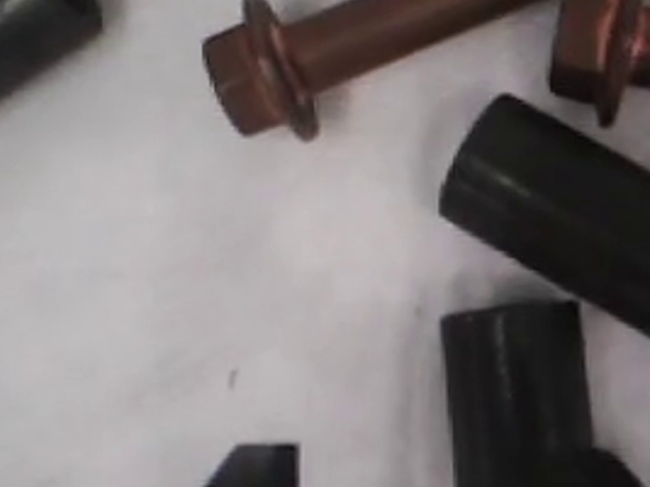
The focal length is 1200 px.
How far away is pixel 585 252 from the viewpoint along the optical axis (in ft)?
0.463

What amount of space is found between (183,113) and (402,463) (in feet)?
0.190

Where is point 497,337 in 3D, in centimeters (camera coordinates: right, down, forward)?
(2.1, 1.1, 14.5)

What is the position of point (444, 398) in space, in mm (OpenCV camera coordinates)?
(16, 21, 161)

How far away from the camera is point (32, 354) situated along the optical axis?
177mm

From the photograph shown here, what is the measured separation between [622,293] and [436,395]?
1.29 inches

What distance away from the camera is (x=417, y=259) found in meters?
0.163

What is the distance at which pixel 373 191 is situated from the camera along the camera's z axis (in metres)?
0.165

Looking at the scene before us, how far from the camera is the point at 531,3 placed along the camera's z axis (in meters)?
0.159

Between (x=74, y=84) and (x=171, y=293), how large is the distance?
33 mm

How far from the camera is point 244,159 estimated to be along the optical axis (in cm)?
16.9

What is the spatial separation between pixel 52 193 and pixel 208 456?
44 mm

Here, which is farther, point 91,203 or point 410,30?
point 91,203

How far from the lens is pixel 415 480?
0.534ft

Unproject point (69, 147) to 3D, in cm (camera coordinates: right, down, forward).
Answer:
(-3.7, -1.4, 17.6)

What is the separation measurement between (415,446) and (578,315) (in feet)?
0.102

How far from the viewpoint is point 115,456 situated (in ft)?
0.569

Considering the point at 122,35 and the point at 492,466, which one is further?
the point at 122,35

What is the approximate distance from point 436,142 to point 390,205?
11 mm

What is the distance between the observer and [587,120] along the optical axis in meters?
0.157
